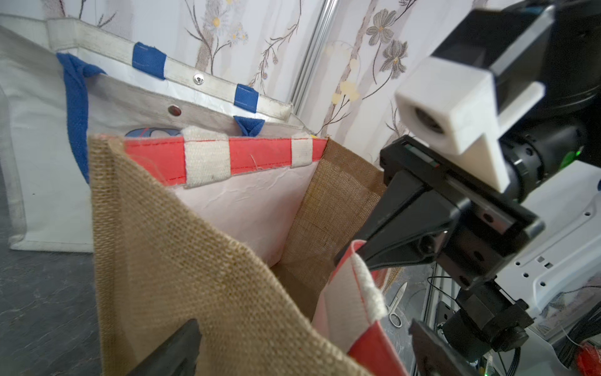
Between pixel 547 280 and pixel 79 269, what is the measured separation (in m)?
0.61

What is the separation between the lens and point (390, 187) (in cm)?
13.3

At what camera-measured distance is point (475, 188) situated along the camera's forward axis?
11.4 centimetres

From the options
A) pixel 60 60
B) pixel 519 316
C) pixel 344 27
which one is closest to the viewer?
pixel 60 60

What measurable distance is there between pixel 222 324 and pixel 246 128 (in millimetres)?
166

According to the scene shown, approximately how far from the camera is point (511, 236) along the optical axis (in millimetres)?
108

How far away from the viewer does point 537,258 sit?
300mm

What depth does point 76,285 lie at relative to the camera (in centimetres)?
23.2

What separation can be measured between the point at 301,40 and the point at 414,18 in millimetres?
309

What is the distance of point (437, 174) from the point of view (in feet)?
0.41

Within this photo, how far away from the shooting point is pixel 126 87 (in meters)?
0.20

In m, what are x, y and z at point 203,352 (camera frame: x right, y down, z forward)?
(-0.045, 0.068, 0.091)

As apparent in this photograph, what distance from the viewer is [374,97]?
615 millimetres

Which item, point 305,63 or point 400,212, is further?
point 305,63

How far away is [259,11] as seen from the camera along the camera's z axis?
20.57 inches

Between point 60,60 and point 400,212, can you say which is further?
point 60,60

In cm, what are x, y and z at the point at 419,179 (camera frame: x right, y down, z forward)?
(6.9, -0.3, 12.8)

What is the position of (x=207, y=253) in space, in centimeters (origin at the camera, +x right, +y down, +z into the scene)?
(-3.9, 2.5, 8.4)

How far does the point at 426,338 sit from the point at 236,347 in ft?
0.24

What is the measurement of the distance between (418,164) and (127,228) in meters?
0.16

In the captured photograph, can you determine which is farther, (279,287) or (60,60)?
(60,60)

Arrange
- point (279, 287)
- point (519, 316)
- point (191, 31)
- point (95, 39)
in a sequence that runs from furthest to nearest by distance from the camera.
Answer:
point (191, 31) → point (519, 316) → point (95, 39) → point (279, 287)

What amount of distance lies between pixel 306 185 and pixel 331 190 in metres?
0.03
